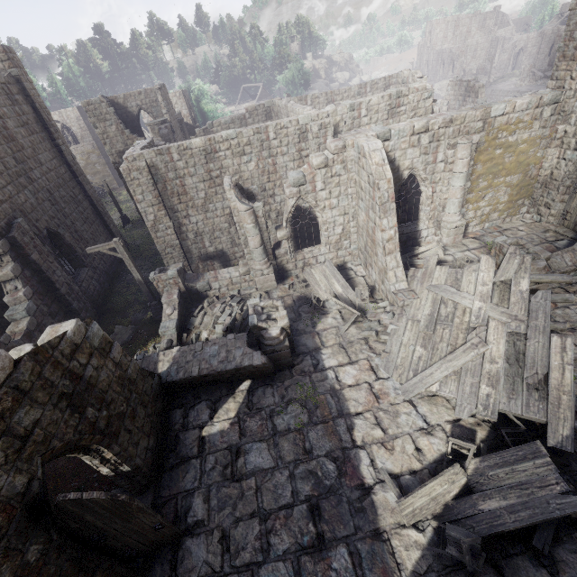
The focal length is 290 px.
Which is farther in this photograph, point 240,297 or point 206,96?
point 206,96

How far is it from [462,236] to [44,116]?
25.5m

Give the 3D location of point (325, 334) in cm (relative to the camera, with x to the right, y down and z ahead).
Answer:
(154, 191, 1185)

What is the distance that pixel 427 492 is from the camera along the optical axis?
22.4ft

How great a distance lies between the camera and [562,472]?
278 inches

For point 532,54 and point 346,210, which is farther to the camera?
point 532,54

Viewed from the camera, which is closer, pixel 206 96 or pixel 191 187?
pixel 191 187

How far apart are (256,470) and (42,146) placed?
69.2 feet

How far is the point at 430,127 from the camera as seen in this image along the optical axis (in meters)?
12.3

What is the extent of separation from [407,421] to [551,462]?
3.19 metres

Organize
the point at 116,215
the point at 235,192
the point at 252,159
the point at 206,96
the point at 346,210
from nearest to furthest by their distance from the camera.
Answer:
the point at 235,192 → the point at 346,210 → the point at 252,159 → the point at 116,215 → the point at 206,96

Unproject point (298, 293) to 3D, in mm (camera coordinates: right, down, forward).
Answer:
(513, 245, 14266)

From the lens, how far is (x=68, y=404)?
611 centimetres

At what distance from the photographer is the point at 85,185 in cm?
2009

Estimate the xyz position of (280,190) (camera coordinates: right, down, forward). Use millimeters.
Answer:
(-441, -5632, 16609)

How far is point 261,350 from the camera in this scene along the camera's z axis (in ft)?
35.7

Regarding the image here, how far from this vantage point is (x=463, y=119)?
12.4 m

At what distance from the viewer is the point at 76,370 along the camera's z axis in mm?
6559

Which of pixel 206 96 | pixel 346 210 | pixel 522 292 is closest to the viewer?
pixel 522 292

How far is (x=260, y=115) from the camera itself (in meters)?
22.7

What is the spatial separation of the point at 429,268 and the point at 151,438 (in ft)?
38.6

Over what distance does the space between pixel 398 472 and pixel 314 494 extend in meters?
2.31

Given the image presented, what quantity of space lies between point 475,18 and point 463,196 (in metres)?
93.1
